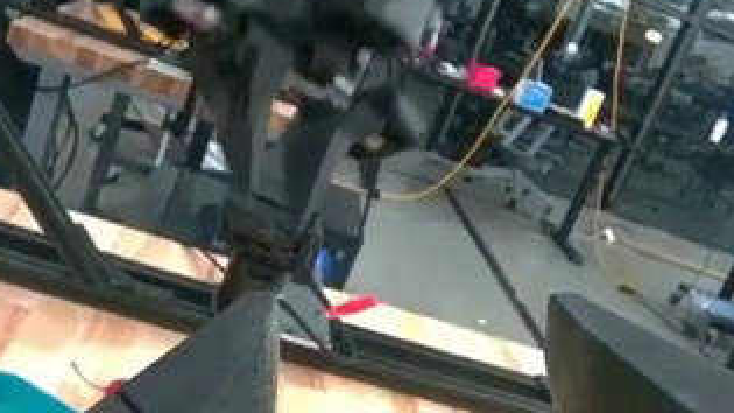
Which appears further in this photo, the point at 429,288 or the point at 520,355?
the point at 429,288

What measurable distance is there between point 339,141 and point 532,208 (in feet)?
15.54

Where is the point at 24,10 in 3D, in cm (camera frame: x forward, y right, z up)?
(163.8, -74.7, 42.7)

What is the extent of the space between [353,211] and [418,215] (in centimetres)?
182.8

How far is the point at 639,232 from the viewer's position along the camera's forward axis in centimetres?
498.5

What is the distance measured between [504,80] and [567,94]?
44.8 cm

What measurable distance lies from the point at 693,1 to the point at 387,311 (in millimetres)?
4396

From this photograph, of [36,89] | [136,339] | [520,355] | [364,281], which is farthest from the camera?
[364,281]

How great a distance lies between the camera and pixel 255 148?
387 millimetres

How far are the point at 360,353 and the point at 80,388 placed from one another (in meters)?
0.27

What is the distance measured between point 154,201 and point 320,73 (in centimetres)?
237.3

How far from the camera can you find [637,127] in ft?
15.70

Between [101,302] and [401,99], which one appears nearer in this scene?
[401,99]

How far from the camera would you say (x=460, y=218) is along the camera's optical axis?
4552mm

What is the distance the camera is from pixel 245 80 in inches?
15.38

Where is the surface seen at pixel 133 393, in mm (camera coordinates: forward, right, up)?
(73, -22, -18)

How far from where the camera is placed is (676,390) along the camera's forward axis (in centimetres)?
7.6

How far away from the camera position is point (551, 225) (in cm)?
504.0

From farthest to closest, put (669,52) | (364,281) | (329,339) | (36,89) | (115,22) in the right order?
(669,52) → (364,281) → (115,22) → (36,89) → (329,339)

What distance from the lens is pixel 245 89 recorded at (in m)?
0.39

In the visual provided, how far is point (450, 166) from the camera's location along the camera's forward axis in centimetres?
489.8

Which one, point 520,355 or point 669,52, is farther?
point 669,52

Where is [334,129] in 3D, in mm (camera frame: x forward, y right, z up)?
(429, -19, 43)
